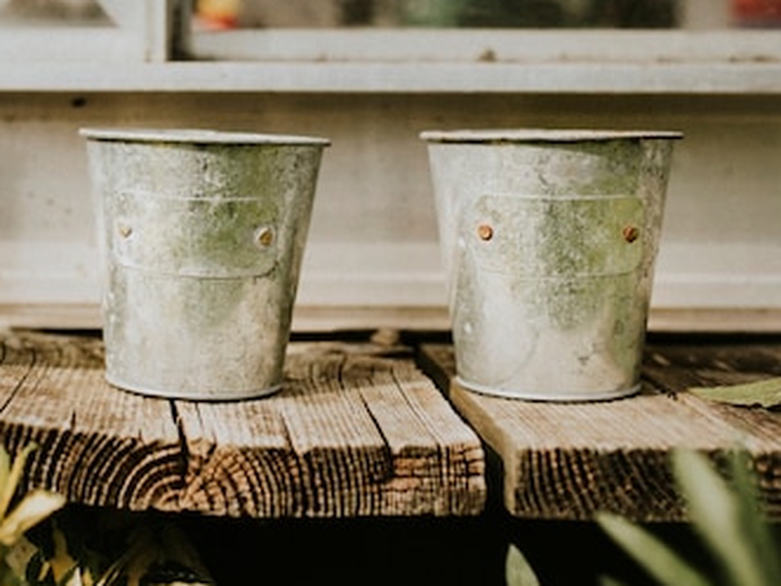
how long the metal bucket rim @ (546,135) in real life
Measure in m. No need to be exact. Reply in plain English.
The actual length of the metal bucket rim @ (546,135) is close to 0.12 m.
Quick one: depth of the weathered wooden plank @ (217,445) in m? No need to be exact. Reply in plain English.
From the viewpoint of this photo, the weathered wooden plank @ (217,445) is 0.66 m away.
